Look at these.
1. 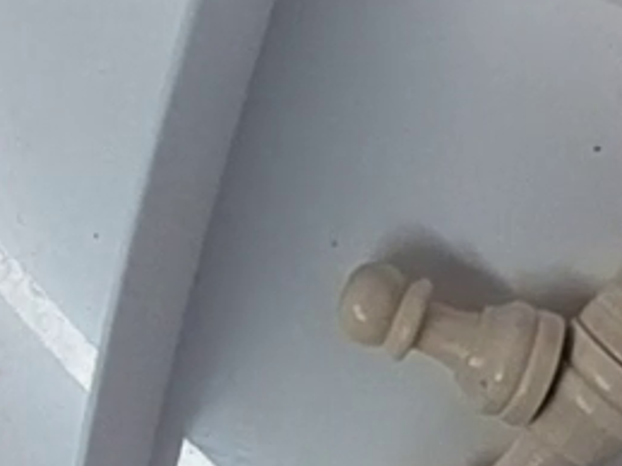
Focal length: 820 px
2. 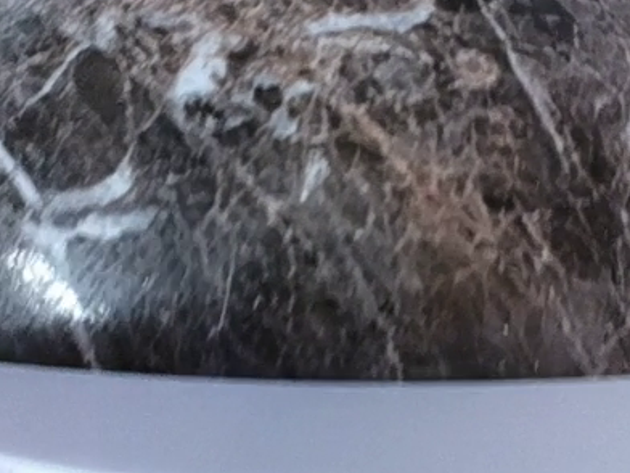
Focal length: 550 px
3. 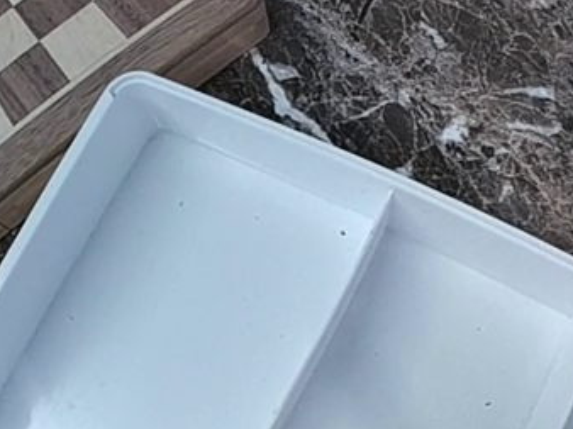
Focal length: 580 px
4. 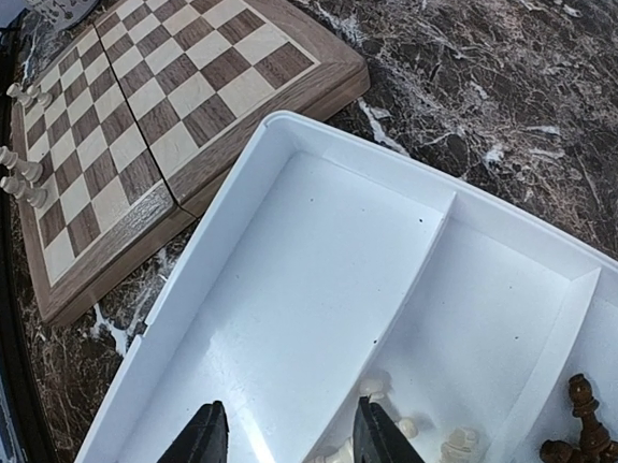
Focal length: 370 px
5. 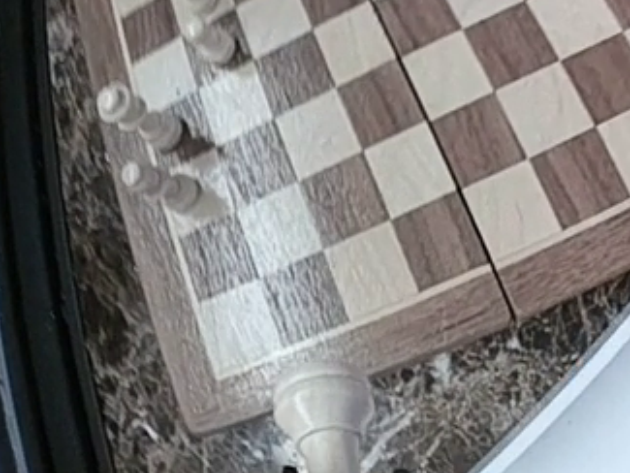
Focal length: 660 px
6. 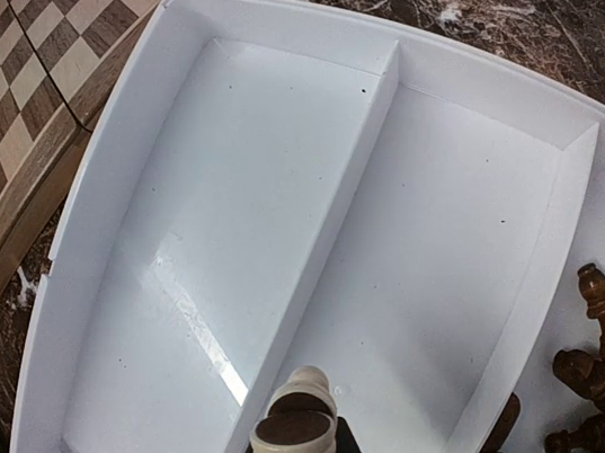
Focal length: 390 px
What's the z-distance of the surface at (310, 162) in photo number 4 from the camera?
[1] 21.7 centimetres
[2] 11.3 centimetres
[1]
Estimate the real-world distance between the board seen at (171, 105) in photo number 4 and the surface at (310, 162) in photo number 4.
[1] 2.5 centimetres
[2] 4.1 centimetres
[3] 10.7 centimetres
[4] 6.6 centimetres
[3]
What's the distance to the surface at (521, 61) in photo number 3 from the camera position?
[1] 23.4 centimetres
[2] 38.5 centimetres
[1]
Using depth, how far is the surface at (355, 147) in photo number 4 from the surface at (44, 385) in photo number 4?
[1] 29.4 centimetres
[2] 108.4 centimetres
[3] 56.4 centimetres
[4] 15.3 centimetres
[1]
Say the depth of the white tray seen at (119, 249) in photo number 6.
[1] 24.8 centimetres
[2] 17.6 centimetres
[2]
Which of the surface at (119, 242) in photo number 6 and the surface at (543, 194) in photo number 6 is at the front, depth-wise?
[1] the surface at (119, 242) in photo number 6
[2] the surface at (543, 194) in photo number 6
[2]
